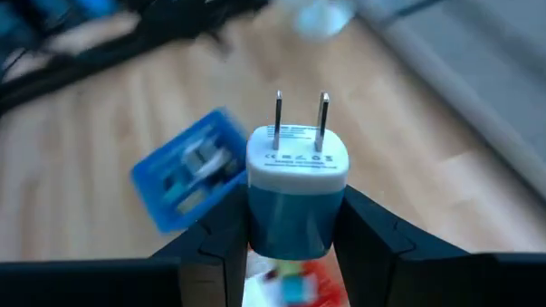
[request] Identify whichever of the surface at (214, 81) and the surface at (100, 207) lies farther from the camera.
[reply] the surface at (214, 81)
[request] From this vantage point, how far off is the surface at (220, 77)?
[reply] ~551 millimeters
[request] Of the two, the surface at (144, 164) and the surface at (503, 17), which is closest to the camera?
[reply] the surface at (144, 164)
[request] I'd like to know the distance between the surface at (220, 77) and the surface at (104, 106).
[reply] ~232 millimeters
[request] I want to know how far the surface at (358, 69) is from the camera.
[reply] ~513 millimeters
